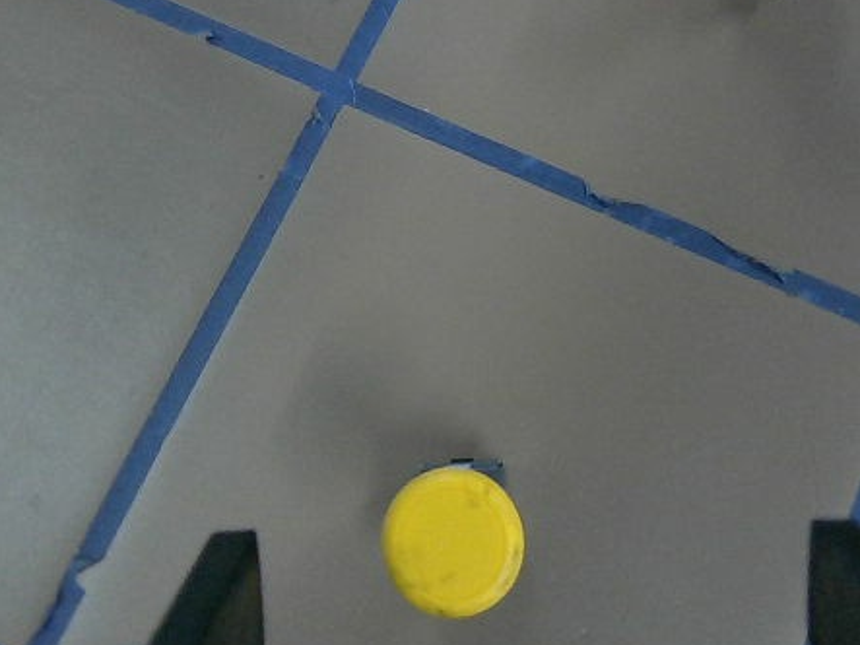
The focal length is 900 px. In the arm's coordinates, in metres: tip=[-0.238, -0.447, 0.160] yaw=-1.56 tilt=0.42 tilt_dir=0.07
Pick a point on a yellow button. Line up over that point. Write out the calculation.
Yellow button: at (451, 541)
Where the gripper would land: (518, 535)
Offset right in the picture: about -0.017 m
Offset up in the picture: about -0.002 m
Picture right, in the arm's axes = (cos(yaw), sin(yaw)) = (cos(-1.56), sin(-1.56)) = (0.011, -1.000)
Picture up, in the arm's axes = (-sin(yaw), cos(yaw)) = (1.000, 0.011)
Move = offset right * picture right + offset up * picture up = -0.017 * (0.011, -1.000) + (-0.002) * (1.000, 0.011) = (-0.002, 0.017) m
Target = tip + move = (-0.238, -0.447) + (-0.002, 0.017) = (-0.240, -0.430) m
Length of the move = sqrt((-0.002)^2 + 0.017^2) = 0.017 m
Lined up before the move (within 0.02 m)? 0.017 < 0.02, so yes
